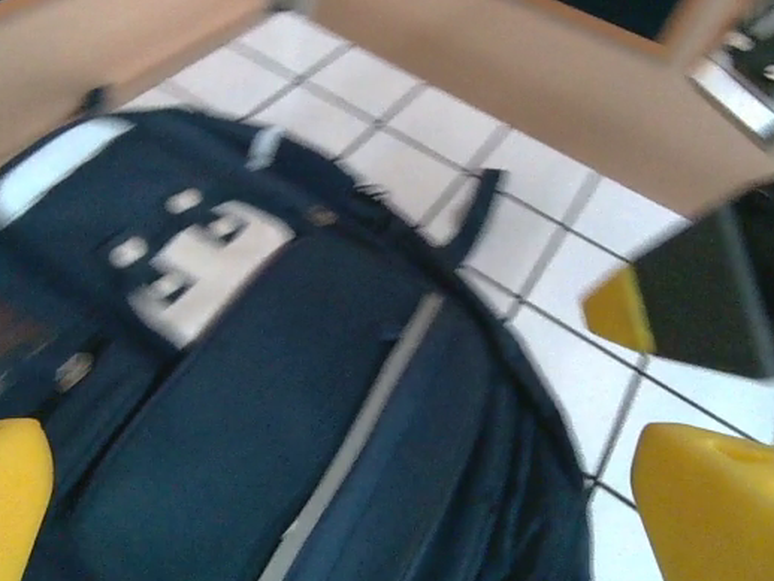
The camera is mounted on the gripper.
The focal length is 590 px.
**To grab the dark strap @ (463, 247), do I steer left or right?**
right

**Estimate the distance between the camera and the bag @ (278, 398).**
about 13.2 in

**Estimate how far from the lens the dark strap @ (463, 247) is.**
about 19.5 in

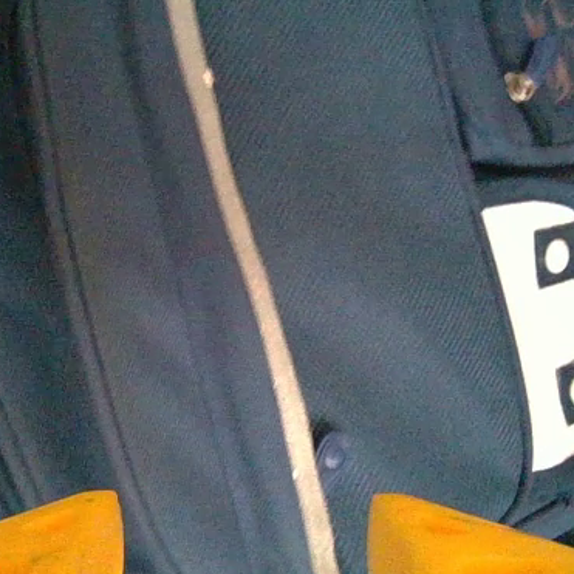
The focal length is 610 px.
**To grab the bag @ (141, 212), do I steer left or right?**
left

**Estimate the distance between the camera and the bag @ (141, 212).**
about 7.0 in

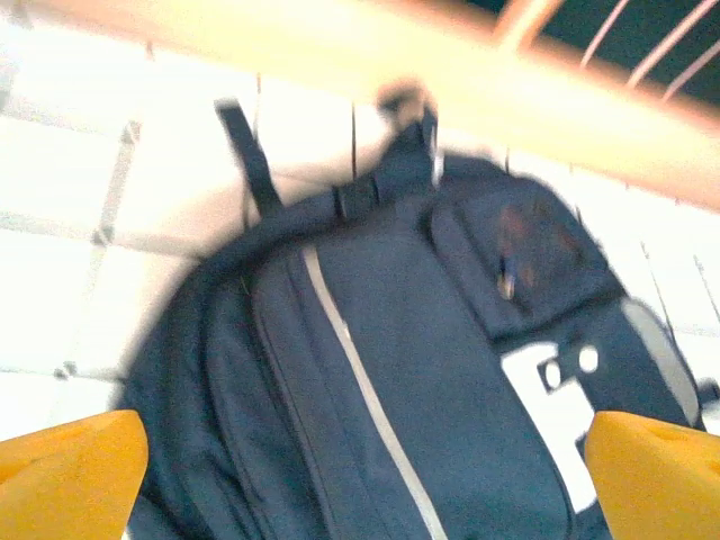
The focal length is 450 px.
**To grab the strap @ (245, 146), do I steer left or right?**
left

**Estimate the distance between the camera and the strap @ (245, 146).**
about 15.9 in

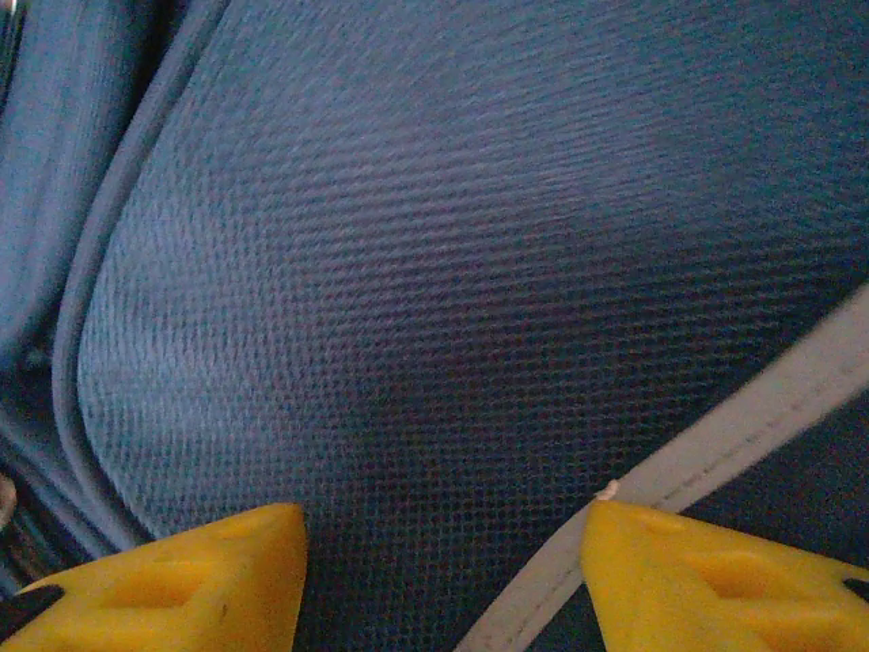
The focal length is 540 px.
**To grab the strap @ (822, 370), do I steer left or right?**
right

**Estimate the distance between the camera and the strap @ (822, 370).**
about 3.1 in

